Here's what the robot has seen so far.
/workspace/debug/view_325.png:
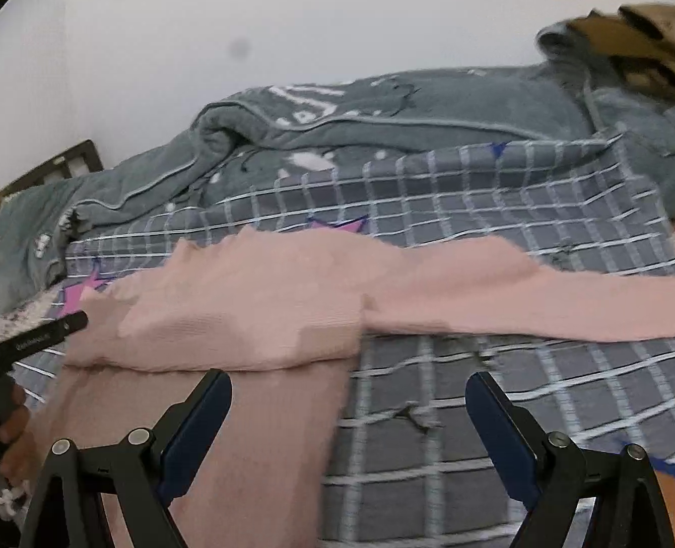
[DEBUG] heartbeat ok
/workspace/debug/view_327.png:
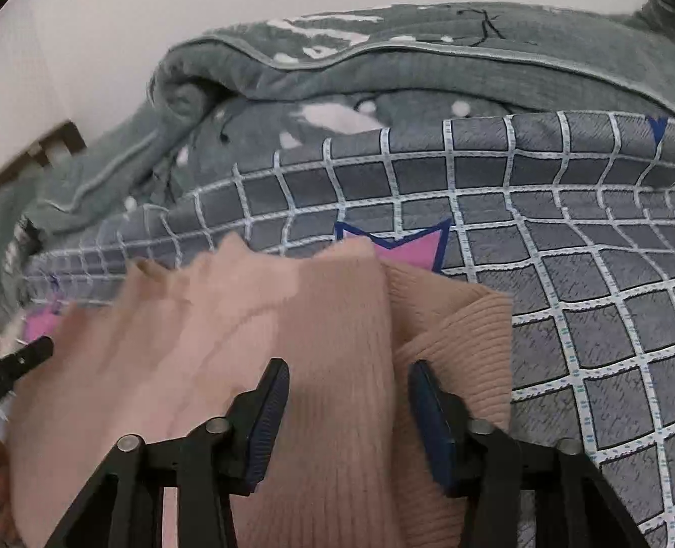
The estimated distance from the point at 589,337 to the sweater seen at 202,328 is 221 millimetres.
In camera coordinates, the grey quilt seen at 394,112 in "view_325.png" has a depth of 409 millimetres.
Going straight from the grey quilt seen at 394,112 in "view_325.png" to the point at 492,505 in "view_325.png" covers 464 millimetres.
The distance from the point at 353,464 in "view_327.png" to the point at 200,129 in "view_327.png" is 324 millimetres.
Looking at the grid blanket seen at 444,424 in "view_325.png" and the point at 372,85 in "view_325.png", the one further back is the point at 372,85 in "view_325.png".
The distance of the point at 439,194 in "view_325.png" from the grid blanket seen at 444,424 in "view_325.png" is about 313 millimetres.
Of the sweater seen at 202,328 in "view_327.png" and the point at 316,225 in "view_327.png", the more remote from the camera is the point at 316,225 in "view_327.png".
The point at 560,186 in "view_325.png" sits 335 millimetres from the camera.
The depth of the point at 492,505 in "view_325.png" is 100 millimetres.
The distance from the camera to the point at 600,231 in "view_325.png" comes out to 254 millimetres.
